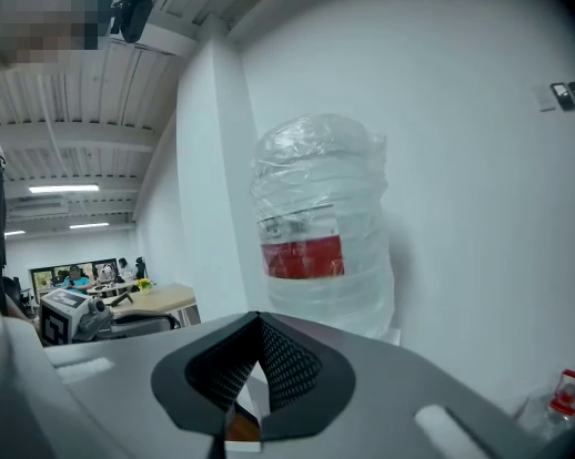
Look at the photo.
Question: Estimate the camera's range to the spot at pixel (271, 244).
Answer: 29.1 centimeters

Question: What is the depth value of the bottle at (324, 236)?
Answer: 24.3 centimeters

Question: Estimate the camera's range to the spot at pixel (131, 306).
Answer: 92.1 centimeters

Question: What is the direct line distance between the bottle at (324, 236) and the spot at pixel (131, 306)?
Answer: 156.9 centimeters

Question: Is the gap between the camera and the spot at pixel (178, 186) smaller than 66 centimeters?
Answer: No

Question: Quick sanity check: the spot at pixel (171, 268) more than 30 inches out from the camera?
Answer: Yes

